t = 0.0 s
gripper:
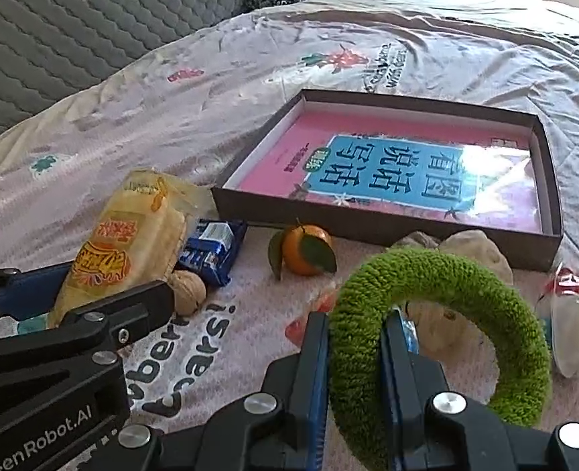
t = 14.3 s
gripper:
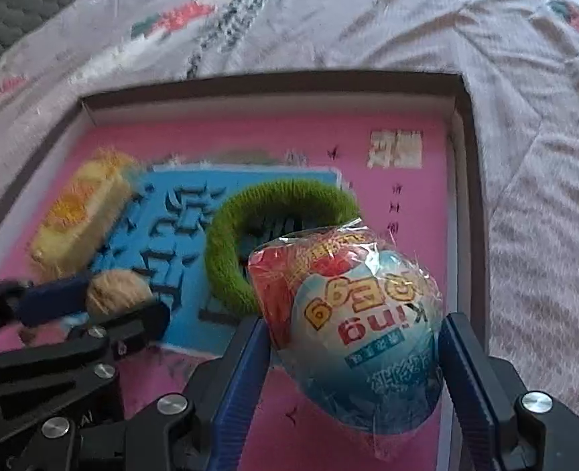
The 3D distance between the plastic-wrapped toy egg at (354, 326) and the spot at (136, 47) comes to 0.417 meters.
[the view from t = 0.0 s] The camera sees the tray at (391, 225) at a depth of 0.305 meters.
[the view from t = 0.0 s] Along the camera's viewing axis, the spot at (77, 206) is 0.407 meters out.
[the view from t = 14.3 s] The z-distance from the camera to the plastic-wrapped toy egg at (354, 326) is 0.103 meters.
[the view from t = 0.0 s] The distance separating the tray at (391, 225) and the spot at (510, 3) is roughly 1.268 meters.
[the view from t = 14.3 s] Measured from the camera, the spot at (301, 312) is 0.111 meters away.
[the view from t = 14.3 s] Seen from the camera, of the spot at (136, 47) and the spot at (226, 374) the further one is the spot at (136, 47).
